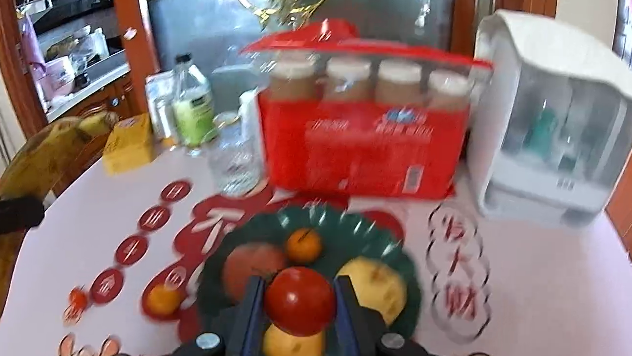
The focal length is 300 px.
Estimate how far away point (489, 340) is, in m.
0.255
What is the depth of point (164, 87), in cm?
56.5
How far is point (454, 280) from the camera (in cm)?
32.0
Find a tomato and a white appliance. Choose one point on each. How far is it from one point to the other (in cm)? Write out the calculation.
Tomato: pixel (298, 298), depth ≈ 10.8 cm
White appliance: pixel (532, 128), depth ≈ 29.3 cm
Gap across the image ≈ 33.4 cm
Depth gap = 29.3 − 10.8 = 18.5 cm
Straight-line distance = √(gap across the image² + depth gap²) = √(33.4² + 18.5²) = 38.2 cm
